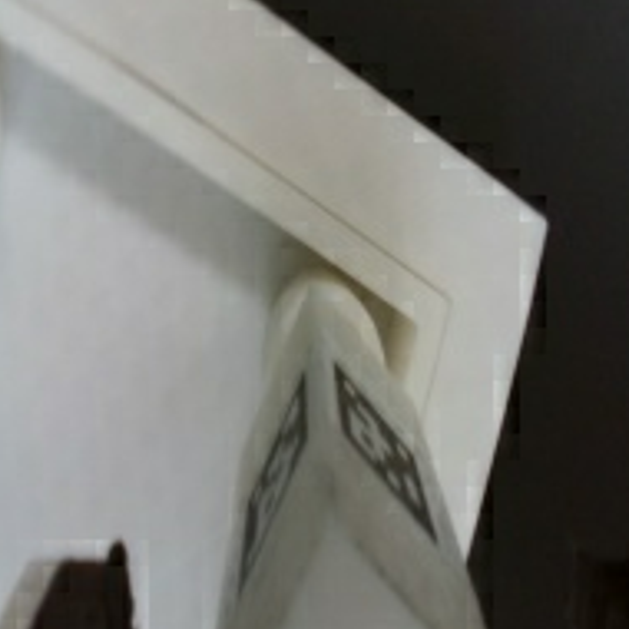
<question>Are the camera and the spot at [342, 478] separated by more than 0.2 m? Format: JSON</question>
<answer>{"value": false}</answer>
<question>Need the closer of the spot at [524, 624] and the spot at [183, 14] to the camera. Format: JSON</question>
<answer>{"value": "spot at [183, 14]"}</answer>
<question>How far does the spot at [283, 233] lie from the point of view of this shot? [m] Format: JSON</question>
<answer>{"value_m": 0.161}</answer>
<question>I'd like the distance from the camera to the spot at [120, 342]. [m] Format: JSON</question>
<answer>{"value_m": 0.158}</answer>
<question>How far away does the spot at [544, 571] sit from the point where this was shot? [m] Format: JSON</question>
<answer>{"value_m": 0.181}</answer>
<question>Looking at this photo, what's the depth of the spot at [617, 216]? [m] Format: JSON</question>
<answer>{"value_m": 0.174}</answer>
